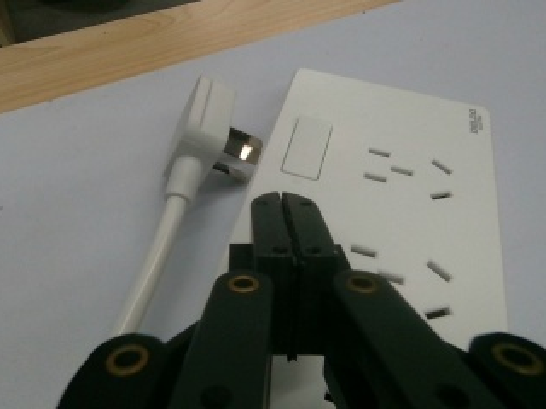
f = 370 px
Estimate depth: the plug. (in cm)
13.3 centimeters
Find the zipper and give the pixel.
not found
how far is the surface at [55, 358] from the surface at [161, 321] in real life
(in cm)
3.5 centimeters
